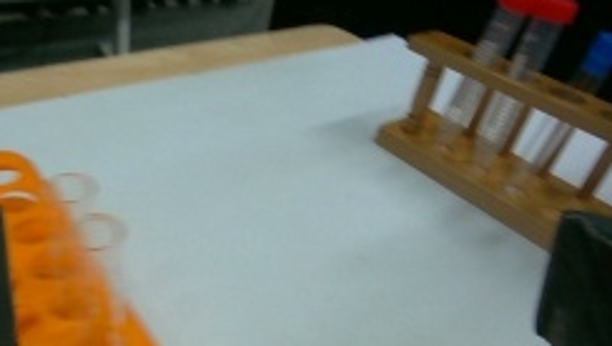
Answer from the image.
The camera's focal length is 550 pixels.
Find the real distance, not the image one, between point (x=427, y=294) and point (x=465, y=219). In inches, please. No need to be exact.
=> 3 in
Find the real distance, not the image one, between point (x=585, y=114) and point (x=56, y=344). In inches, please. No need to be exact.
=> 12 in
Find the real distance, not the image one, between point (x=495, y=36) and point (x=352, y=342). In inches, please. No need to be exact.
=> 9 in
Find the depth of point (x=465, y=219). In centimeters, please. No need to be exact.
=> 38 cm
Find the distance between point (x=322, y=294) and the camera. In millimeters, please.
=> 288 mm
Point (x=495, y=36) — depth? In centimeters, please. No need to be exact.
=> 37 cm
